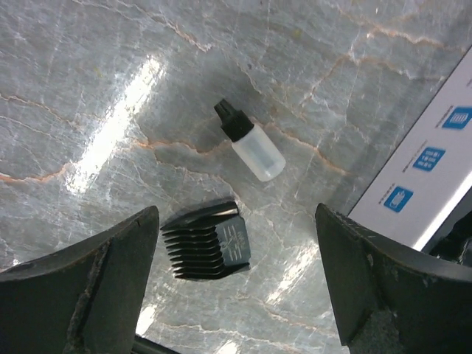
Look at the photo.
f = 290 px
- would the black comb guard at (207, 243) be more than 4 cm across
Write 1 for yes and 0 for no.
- 1
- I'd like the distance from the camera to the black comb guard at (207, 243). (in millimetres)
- Estimated at 184 mm.
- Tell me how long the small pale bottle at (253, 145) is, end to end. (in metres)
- Best guess, 0.06 m.
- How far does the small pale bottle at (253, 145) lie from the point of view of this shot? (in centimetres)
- That's 17 cm.
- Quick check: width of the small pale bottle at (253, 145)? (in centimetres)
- About 2 cm across.
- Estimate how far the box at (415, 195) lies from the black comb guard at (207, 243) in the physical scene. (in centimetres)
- Roughly 13 cm in a straight line.
